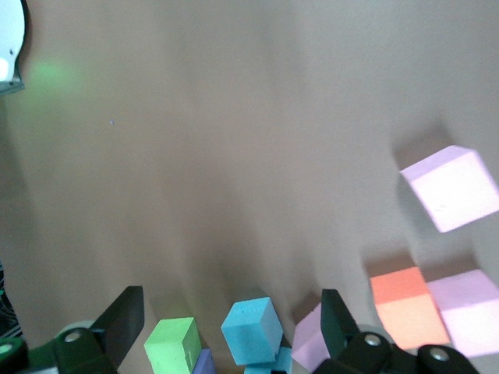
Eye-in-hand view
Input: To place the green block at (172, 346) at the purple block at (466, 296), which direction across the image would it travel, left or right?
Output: Right
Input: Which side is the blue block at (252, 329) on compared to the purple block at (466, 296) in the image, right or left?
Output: Left
